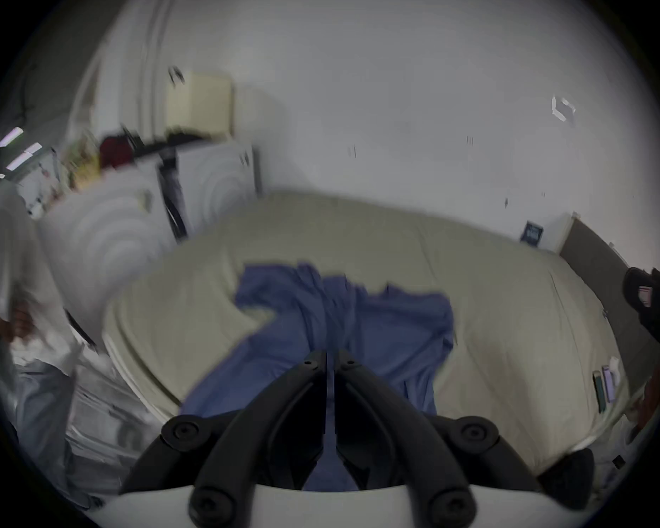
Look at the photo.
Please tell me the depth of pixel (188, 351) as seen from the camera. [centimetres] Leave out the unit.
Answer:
27
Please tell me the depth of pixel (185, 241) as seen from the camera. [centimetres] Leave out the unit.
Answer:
49
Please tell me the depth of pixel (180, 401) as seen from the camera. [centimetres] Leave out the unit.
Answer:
20
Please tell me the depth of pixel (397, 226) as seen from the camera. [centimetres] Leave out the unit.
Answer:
64
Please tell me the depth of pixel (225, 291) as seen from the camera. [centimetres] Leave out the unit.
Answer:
38
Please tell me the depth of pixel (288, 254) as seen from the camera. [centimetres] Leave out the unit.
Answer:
48
